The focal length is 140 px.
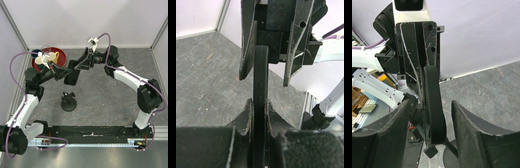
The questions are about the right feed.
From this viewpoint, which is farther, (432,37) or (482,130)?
(432,37)

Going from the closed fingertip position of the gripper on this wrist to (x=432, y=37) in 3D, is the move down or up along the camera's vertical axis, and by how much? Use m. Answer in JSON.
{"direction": "up", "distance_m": 0.090}

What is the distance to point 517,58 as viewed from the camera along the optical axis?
0.61 meters

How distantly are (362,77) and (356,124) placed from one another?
1.634 ft

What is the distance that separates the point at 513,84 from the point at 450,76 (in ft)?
1.19

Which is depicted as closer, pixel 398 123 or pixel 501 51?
pixel 398 123

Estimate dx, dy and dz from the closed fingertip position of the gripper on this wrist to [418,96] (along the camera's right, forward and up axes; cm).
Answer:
(-2.1, 5.8, 0.3)

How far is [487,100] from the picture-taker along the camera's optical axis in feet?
1.72

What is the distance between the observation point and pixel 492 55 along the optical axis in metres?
0.68

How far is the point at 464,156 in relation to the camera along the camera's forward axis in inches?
3.53

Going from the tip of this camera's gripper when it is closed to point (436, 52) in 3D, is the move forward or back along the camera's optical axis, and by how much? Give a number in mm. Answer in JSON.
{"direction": "forward", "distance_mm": 53}

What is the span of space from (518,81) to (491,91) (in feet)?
0.35

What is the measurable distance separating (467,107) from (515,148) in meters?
0.52

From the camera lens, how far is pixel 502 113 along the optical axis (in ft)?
1.52

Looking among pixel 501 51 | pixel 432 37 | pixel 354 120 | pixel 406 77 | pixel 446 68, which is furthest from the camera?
pixel 354 120

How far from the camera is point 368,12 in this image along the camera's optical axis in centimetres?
61.3

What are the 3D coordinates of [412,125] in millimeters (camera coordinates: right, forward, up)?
(-103, 592, -180)

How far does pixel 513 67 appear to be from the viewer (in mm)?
585

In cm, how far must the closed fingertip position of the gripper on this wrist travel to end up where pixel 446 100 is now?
48.6

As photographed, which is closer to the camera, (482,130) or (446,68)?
(482,130)

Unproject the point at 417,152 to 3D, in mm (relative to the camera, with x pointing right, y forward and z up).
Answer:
(-68, 503, -255)

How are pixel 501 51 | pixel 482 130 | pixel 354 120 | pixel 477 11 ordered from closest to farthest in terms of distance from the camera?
pixel 482 130
pixel 477 11
pixel 501 51
pixel 354 120

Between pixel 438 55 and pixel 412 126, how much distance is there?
1.456 ft

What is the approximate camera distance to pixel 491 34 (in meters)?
0.61

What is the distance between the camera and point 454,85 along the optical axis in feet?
2.23

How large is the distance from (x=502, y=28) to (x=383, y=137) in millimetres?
659

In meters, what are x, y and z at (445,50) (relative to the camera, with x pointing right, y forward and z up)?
(0.049, 0.704, 0.171)
